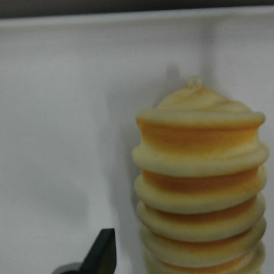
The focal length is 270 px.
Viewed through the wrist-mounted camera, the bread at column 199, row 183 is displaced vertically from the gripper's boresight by 44 millimetres up.
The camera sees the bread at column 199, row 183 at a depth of 108 millimetres.
